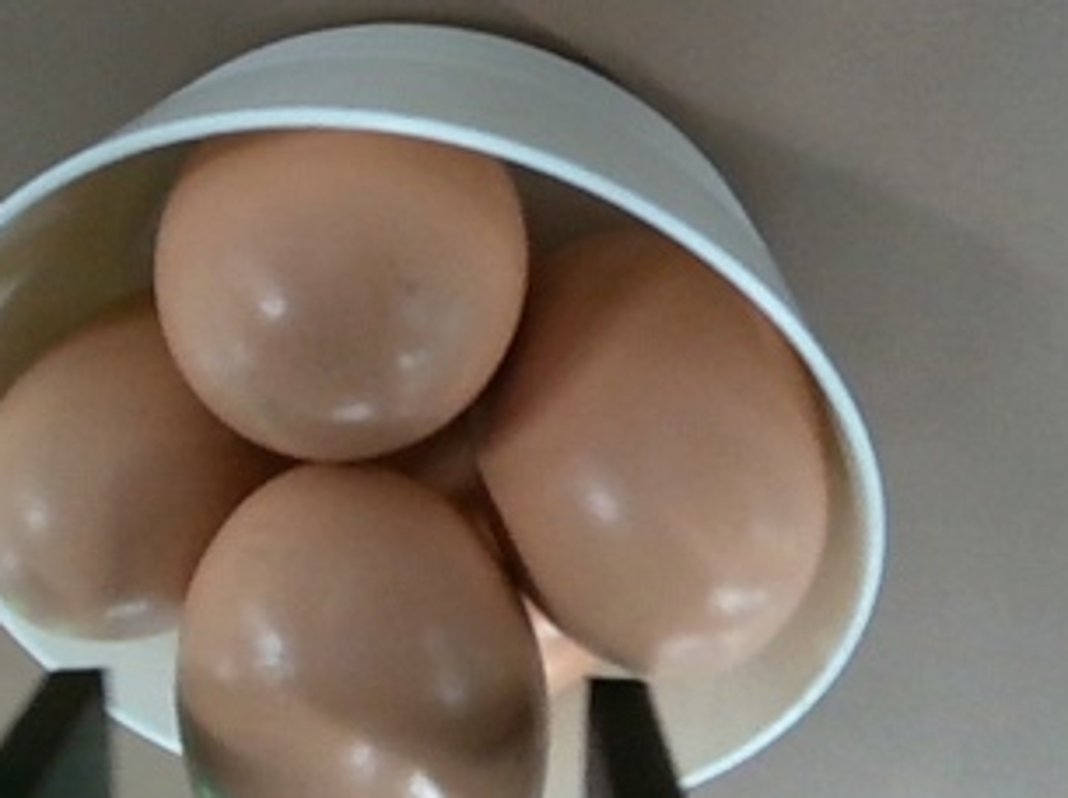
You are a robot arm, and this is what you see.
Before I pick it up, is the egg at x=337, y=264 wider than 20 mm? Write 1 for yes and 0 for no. 1
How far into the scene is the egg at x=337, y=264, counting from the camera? 0.135 m
